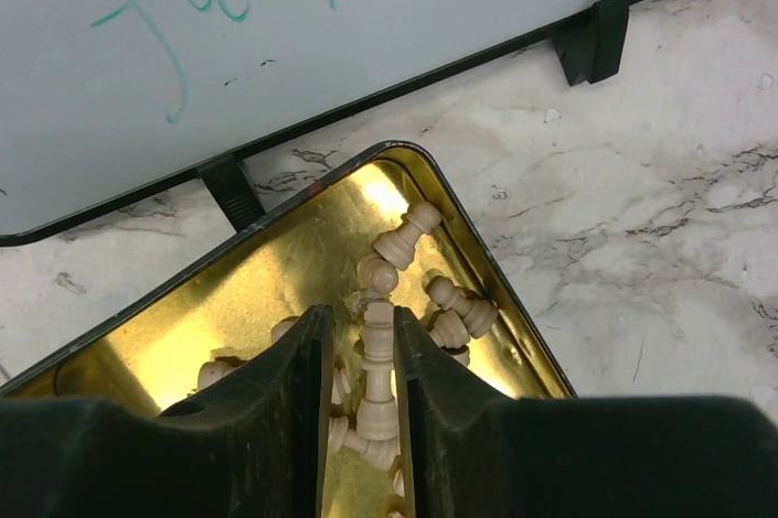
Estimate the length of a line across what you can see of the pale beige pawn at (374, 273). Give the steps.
Actual span ≈ 1.8 cm
Endpoints: (360, 262), (394, 288)
Span in pixels = √((394 - 360)² + (288 - 262)²) = 43 px
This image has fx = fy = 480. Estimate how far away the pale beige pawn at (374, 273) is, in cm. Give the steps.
Depth = focal length × actual span / span in pixels = 480 × 1.8 / 43 = 20.1 cm
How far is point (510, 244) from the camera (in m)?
0.210
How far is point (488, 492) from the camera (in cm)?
3.6
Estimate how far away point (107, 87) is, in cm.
13.5
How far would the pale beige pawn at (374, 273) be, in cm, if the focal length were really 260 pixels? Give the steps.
Depth = focal length × actual span / span in pixels = 260 × 1.8 / 43 = 10.9 cm
